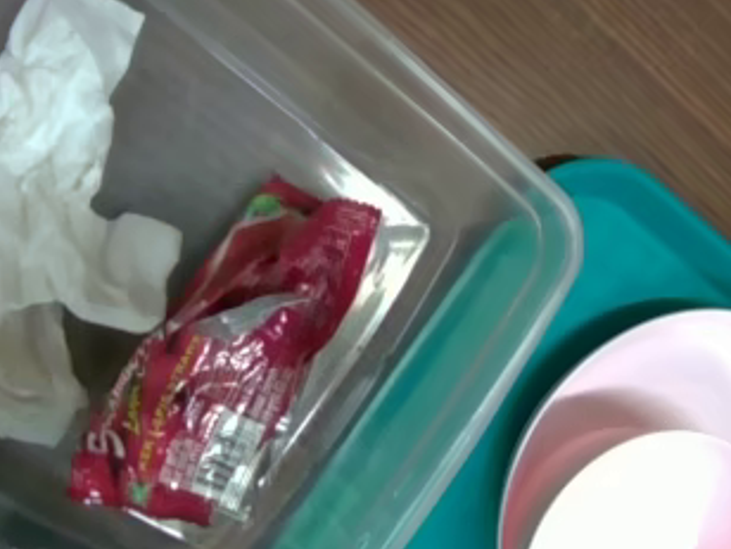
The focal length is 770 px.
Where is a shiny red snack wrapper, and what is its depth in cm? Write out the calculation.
Position in the image: (174, 450)
Edge pixels: (144, 515), (306, 193)
Size in the image = √((306 − 144)² + (515 − 193)²) = 360 px
Physical size ≈ 12.6 cm
Depth = focal length × physical size / size in the image = 770 × 12.6 / 360 = 26.9 cm
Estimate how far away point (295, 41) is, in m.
0.263
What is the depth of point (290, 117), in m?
0.286
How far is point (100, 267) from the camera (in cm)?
25.8
